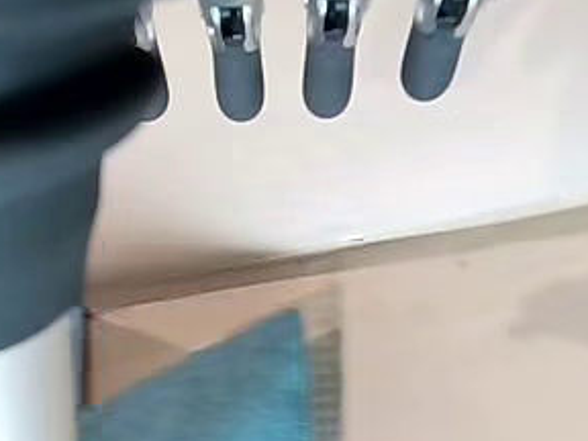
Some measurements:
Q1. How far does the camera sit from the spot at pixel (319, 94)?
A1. It's roughly 20.4 cm from the lens.

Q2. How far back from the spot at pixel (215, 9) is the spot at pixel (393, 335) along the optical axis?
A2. Roughly 15.9 cm farther from the camera.

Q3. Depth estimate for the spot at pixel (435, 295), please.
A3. Estimated at 30.6 cm.

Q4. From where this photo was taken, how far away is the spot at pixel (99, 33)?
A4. I'd say 5.4 cm.

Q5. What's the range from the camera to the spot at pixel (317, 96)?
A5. Maybe 20.6 cm.

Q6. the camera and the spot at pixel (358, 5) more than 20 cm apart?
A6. no

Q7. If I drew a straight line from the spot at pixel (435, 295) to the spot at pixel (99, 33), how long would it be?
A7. Straight line: 26.9 cm.

